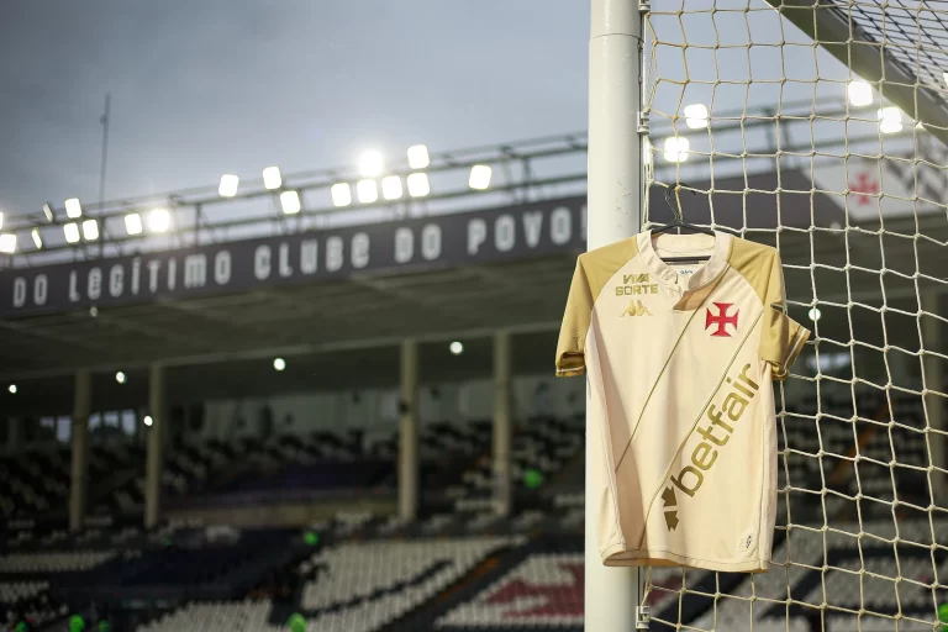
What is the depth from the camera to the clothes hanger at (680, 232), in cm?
320.5
